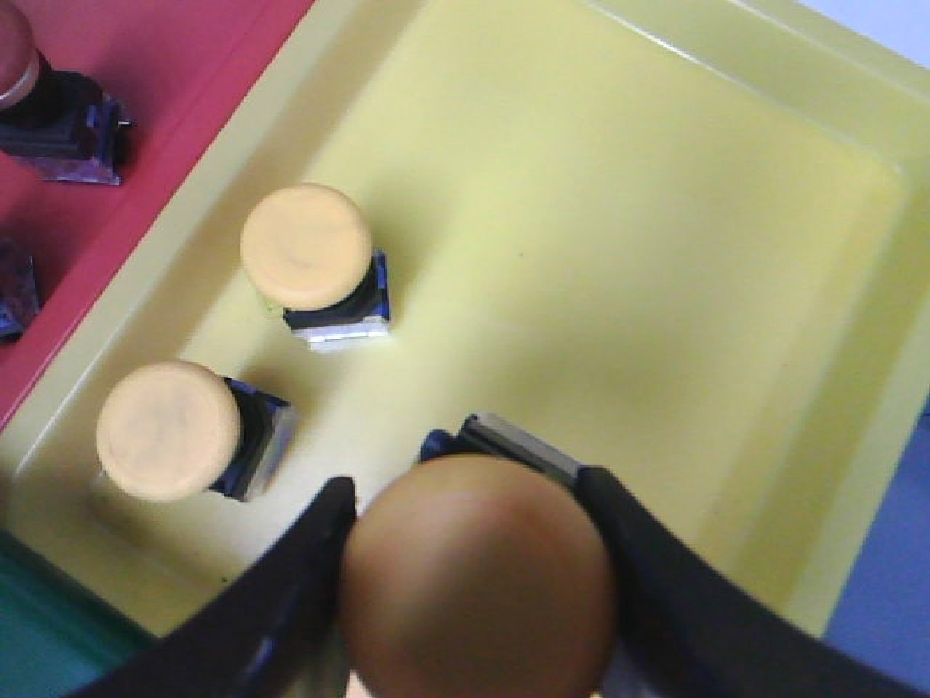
To get the yellow button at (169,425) over to the yellow tray at (647,211), would it have to move closer to the camera or farther from the camera?
(A) closer
(B) farther
=> B
Keeping the yellow button where it is, which way must the yellow tray at (647,211) be moved to reach it, right or left?
(A) right
(B) left
=> B
Ignoring horizontal offset, is the yellow button down or up from the yellow tray at (647,211) in the frame?
(A) up
(B) down
=> B
Is the yellow button too wide to be grasped by fingers that can open only to 0.068 meters?
(A) Yes
(B) No
=> B
